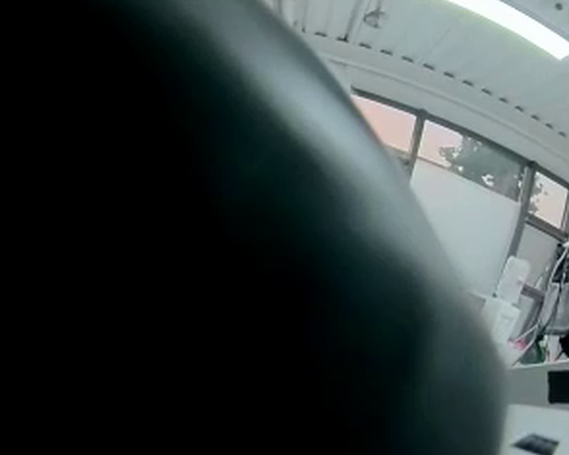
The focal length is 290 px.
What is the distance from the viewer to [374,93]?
3.225m

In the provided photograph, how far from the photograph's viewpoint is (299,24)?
2765 mm

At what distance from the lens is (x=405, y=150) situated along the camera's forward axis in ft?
11.302

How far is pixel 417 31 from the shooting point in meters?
2.440

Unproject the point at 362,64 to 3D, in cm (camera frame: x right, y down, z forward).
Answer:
(89.8, -167.9, 295.0)

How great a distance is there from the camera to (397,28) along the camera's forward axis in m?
2.479

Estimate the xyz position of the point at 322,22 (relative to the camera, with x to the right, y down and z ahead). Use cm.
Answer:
(49.2, -203.2, 267.4)

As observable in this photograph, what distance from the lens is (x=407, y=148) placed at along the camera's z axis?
3429mm

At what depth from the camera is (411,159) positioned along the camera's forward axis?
11.310ft

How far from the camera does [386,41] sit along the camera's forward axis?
273.0 centimetres

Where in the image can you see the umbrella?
[8,310]
